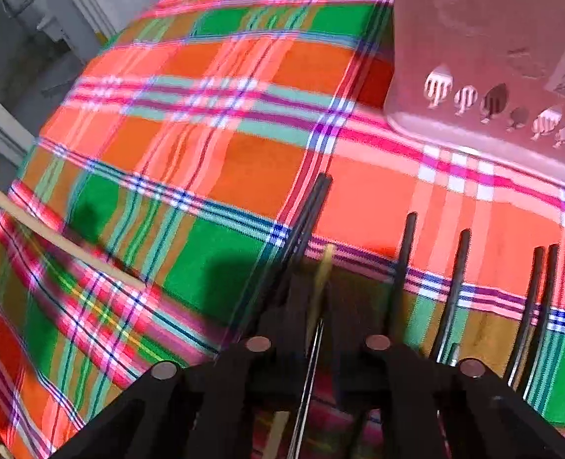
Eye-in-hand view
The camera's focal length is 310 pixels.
plaid-cloth counter position in the image:
column 217, row 113
pixel column 265, row 130 depth from viewpoint (inches):
6
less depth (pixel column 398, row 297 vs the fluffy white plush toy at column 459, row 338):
fluffy white plush toy not found
